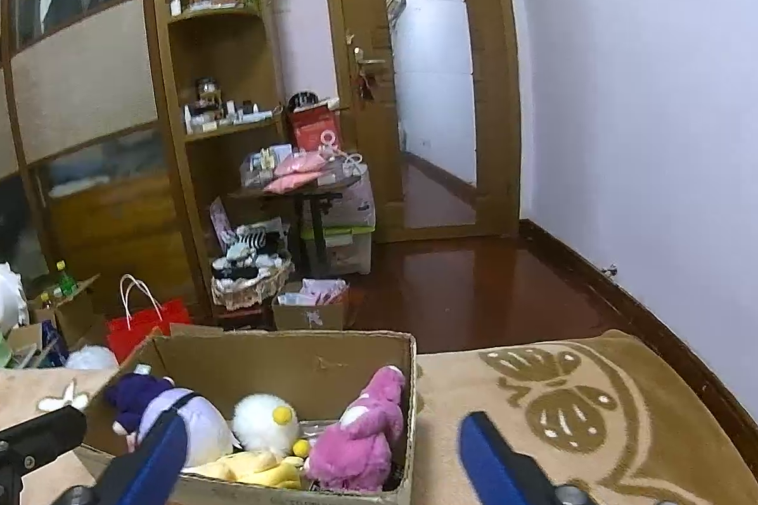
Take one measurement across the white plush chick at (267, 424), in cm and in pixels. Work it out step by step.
Physical span ≈ 5.6 cm
Edge pixels: (234, 416), (298, 432)
Apparent span = sqrt((298 - 234)^2 + (432 - 416)^2) = 66 px
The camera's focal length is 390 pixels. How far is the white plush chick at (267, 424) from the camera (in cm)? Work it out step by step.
Distance = focal length * physical span / apparent span = 390 * 5.6 / 66 = 33.1 cm
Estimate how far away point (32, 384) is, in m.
0.472
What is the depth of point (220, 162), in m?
1.403
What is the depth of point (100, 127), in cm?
110.9
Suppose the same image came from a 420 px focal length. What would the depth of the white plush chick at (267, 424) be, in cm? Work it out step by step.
Distance = focal length * physical span / apparent span = 420 * 5.6 / 66 = 35.6 cm
